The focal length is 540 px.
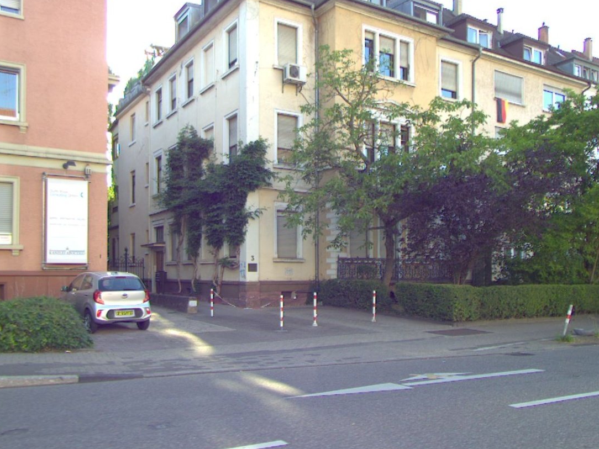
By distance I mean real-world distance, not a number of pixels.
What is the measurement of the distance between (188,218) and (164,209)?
424 cm

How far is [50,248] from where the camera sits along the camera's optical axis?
16444 mm

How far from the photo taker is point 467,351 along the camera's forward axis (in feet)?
37.8

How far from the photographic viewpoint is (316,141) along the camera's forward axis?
18622 millimetres

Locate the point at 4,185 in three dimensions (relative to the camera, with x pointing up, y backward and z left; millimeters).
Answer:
(1164, -16192, 9112)

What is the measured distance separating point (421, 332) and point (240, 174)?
9572 millimetres

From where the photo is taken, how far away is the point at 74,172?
17302 millimetres

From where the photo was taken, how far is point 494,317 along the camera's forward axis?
17.1 metres

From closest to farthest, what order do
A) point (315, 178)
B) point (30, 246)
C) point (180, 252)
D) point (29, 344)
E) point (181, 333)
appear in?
point (29, 344) → point (181, 333) → point (30, 246) → point (315, 178) → point (180, 252)

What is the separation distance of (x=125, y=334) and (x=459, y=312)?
9.59 metres

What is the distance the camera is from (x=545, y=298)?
61.7 feet

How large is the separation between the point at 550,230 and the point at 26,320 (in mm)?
16814

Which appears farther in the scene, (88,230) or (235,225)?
(235,225)

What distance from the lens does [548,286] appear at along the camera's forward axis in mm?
18719

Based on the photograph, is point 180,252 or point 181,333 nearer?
point 181,333

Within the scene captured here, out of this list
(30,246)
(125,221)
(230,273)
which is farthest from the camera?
(125,221)

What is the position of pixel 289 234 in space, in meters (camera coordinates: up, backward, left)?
(-0.39, -22.26, 0.44)

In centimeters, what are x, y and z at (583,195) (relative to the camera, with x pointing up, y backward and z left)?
(87, -1899, -936)

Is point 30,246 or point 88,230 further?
point 88,230

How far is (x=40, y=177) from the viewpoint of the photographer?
16.7 metres

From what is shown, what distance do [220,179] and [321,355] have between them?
1193cm

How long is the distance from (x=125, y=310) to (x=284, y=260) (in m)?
9.31

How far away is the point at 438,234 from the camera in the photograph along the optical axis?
15.8 meters
